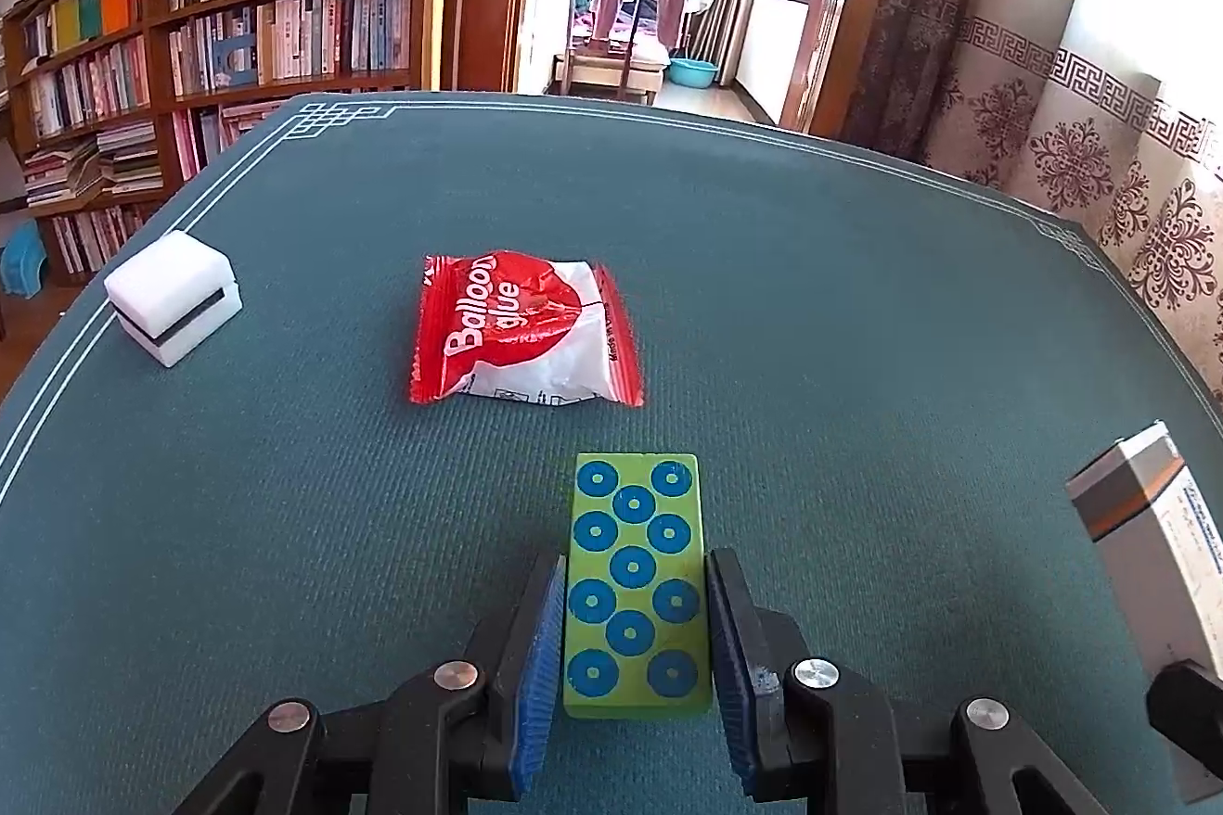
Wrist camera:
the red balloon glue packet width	6.9 cm
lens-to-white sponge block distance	15.7 cm
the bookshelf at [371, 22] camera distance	93.3 cm
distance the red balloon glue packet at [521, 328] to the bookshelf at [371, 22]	126.8 cm
